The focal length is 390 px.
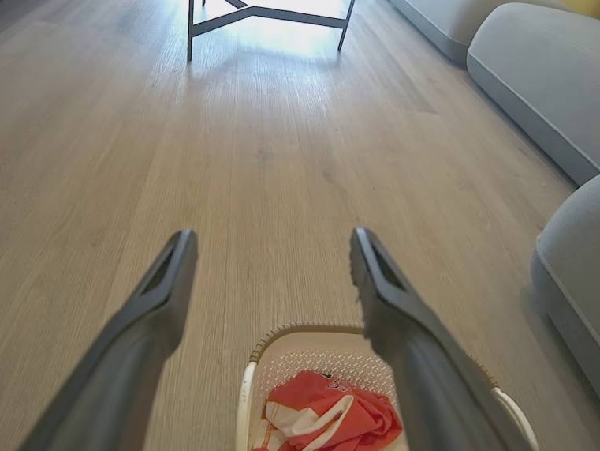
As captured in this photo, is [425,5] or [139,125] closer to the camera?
[139,125]

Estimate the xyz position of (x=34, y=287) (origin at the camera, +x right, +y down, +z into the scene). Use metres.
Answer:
(-0.429, 0.100, 0.614)

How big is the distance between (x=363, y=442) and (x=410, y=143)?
2.948 feet

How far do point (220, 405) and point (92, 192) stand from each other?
1.662ft

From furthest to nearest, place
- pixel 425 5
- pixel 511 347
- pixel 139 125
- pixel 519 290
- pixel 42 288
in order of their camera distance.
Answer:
pixel 425 5, pixel 139 125, pixel 519 290, pixel 511 347, pixel 42 288

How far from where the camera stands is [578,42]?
114.2 cm

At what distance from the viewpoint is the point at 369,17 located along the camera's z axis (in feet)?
7.00

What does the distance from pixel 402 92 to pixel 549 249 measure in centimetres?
93.7

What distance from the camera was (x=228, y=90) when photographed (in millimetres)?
1202

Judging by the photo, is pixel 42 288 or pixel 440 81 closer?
pixel 42 288

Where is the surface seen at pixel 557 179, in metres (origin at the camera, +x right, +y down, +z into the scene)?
(0.795, -0.142, 1.202)

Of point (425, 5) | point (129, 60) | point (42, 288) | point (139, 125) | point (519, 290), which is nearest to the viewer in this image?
point (42, 288)

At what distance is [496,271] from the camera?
0.85m

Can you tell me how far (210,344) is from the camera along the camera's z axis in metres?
0.60

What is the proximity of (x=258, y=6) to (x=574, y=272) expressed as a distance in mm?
1432

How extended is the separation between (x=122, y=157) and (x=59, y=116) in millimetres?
240

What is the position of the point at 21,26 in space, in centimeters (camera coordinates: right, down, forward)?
(-99.4, -70.7, 126.6)

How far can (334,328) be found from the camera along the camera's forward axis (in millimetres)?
479

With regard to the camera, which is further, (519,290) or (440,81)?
(440,81)

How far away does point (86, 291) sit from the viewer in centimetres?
62.8

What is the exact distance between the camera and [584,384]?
0.69 metres

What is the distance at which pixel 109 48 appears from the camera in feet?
4.13

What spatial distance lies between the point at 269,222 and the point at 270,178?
0.500 ft
